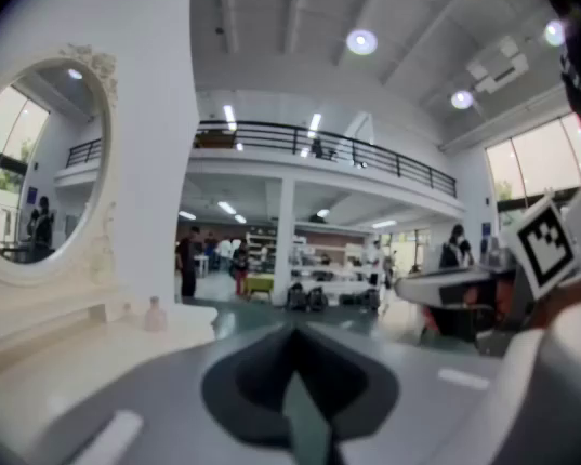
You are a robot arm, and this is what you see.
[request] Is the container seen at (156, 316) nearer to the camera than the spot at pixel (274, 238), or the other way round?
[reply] The container seen at (156, 316) is closer to the camera.
